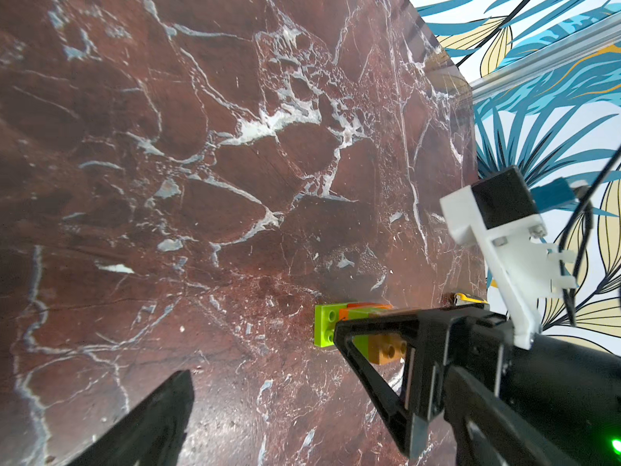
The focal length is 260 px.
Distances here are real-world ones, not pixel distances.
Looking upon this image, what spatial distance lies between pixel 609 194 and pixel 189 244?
2.294 ft

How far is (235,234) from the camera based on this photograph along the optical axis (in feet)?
0.61

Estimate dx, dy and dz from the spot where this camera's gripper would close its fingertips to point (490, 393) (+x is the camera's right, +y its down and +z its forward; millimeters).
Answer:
(50, -6, -20)

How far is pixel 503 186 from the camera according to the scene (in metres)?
0.15

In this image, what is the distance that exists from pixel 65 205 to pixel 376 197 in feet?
0.88

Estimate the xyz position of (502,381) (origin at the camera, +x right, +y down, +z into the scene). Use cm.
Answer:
(9.1, 6.5, 12.0)

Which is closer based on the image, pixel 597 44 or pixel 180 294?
pixel 180 294

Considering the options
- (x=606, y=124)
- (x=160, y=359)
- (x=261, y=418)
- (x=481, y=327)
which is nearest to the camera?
(x=481, y=327)

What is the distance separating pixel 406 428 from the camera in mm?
129

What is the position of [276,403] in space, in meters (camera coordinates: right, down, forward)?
(-0.026, 0.120, 0.196)

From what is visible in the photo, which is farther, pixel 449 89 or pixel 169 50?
pixel 449 89

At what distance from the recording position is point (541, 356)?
126mm

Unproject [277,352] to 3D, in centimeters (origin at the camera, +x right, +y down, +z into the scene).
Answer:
(-2.5, 8.6, 20.1)

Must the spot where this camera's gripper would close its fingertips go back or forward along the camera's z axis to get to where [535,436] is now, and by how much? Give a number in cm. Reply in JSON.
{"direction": "back", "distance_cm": 3.4}

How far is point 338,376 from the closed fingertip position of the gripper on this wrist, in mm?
166

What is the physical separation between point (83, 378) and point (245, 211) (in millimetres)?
121

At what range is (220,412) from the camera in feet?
0.56

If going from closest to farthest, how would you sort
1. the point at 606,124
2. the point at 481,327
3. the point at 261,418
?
the point at 481,327 < the point at 261,418 < the point at 606,124

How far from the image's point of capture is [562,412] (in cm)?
11.1

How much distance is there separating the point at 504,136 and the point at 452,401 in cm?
70.9

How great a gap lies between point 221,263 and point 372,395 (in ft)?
0.40

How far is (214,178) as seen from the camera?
0.592 feet

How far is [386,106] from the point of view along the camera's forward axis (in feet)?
1.12

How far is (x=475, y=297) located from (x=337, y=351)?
356 millimetres

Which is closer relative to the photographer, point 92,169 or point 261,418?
point 92,169

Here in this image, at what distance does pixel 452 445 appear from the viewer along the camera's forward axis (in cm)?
38.1

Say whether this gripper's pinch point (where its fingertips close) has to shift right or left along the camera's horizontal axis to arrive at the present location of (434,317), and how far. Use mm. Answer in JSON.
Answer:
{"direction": "right", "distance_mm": 58}
